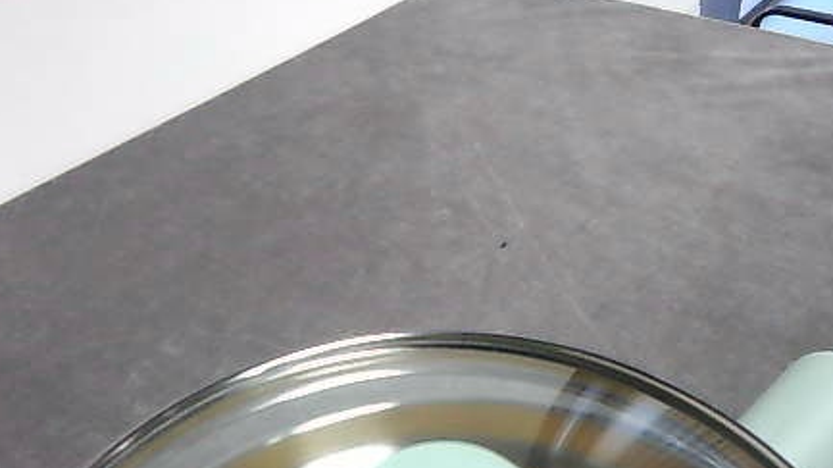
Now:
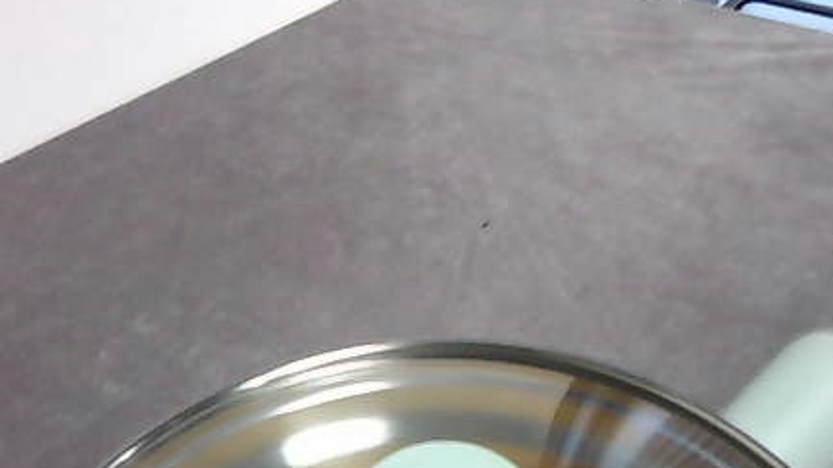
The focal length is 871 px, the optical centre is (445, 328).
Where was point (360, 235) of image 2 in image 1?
[381, 256]
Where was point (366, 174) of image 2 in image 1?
[386, 195]
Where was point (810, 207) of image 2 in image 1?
[826, 224]
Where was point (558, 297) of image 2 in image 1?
[575, 316]
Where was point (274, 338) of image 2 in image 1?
hidden
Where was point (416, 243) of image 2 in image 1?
[435, 264]
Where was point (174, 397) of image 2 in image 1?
hidden
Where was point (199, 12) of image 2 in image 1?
[223, 38]
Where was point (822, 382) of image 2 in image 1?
[829, 405]
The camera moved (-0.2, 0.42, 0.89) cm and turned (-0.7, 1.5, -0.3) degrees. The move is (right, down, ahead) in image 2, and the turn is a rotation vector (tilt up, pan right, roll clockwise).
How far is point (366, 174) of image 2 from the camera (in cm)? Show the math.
Match in image 1: (386, 195)
Lens distortion: small
With the camera's turn undone = (386, 195) rotated by (0.7, -1.5, 0.3) degrees = (364, 183)
Shift in y = 183 - 174 = 9 px, too small to triangulate
Depth by eye ≈ 53.6 cm
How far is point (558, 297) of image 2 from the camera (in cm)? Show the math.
Match in image 1: (575, 316)
Lens distortion: small
With the camera's turn undone = (575, 316) rotated by (0.7, -1.5, 0.3) degrees = (552, 306)
Shift in y = 306 - 297 = 9 px, too small to triangulate
Depth by eye ≈ 44.5 cm
